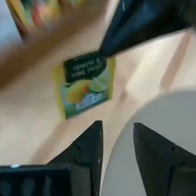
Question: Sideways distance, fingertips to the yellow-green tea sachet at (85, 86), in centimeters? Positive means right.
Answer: -2.8

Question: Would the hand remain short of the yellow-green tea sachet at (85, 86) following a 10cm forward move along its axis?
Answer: no

